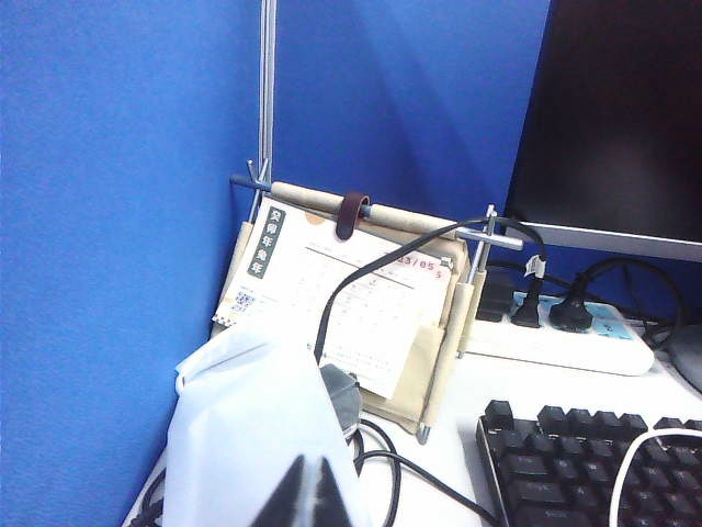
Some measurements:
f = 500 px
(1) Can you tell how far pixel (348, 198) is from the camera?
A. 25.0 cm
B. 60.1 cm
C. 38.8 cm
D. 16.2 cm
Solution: C. 38.8 cm
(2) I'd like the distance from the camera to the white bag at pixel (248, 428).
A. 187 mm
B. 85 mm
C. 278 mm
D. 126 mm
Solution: C. 278 mm
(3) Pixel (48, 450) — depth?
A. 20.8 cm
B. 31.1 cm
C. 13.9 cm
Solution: A. 20.8 cm
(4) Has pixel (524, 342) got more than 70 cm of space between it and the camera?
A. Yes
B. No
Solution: B. No
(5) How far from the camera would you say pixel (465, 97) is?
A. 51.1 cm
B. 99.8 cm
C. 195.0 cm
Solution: A. 51.1 cm
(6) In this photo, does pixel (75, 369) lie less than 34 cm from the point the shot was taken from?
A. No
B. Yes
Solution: B. Yes
